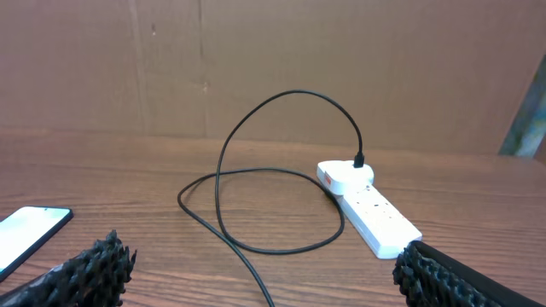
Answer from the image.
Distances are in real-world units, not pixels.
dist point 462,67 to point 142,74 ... 659 millimetres
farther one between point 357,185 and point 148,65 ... Point 148,65
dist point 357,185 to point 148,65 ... 486 millimetres
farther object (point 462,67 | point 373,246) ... Point 462,67
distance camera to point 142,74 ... 595 millimetres
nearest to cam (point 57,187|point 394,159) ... Point 57,187
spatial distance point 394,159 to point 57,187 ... 611 millimetres
